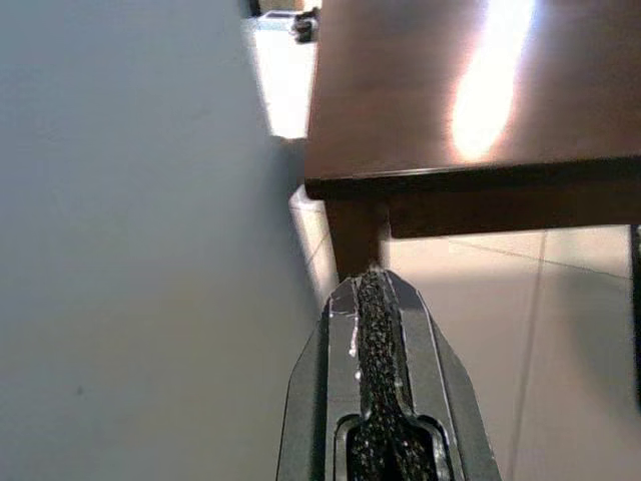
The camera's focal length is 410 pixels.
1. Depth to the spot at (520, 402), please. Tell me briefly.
80.5 cm.
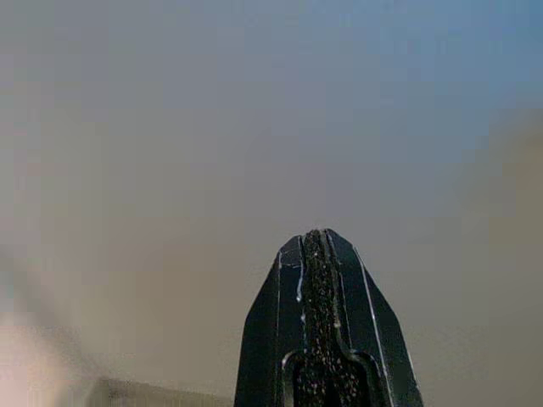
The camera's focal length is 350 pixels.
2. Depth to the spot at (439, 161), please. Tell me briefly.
30.5 cm.
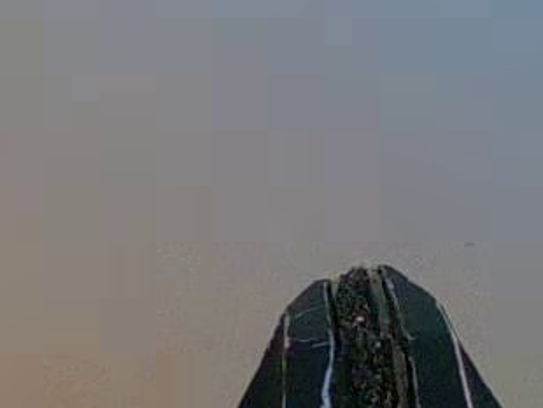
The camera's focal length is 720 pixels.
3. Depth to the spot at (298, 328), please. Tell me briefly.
8.5 cm.
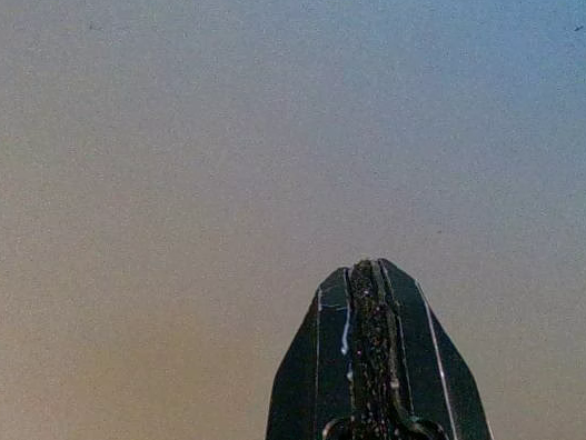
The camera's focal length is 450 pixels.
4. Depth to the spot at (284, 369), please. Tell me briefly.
7.8 cm.
